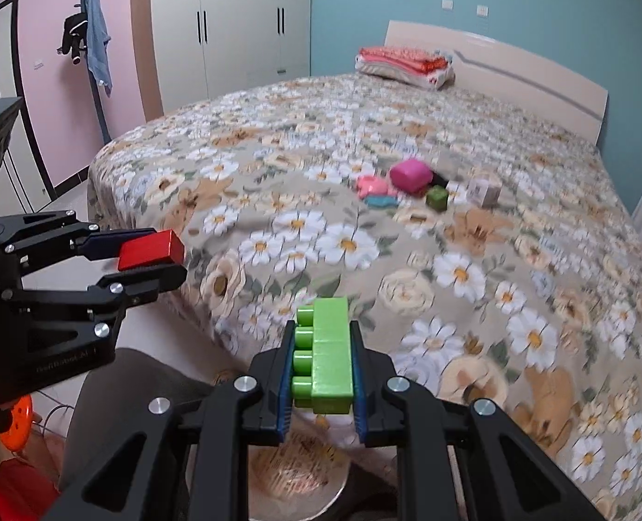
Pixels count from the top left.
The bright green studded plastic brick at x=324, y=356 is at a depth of 9.5 cm.
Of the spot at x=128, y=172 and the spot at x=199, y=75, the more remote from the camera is the spot at x=199, y=75.
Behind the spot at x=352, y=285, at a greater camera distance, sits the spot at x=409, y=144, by 35.1 cm.
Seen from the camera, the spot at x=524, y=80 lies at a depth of 126.6 cm.
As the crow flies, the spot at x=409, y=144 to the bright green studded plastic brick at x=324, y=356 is 70.3 cm.
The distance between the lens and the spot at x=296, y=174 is 51.1 cm.
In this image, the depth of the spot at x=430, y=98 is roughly 125.4 cm.
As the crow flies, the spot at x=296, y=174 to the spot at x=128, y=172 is 42.5 cm.
